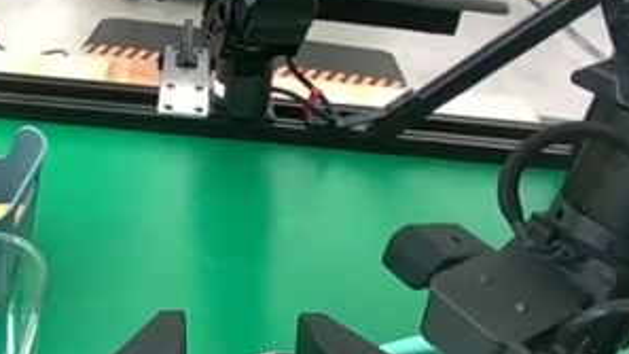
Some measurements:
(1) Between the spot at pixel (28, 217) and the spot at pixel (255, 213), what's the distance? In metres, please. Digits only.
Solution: 0.20
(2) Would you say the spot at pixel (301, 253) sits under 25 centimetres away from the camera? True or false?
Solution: false
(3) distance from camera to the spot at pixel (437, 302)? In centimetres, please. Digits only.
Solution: 31
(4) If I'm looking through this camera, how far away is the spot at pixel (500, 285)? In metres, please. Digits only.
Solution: 0.32
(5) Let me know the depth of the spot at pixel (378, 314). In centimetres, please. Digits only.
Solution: 49
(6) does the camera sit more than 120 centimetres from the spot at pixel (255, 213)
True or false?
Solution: false
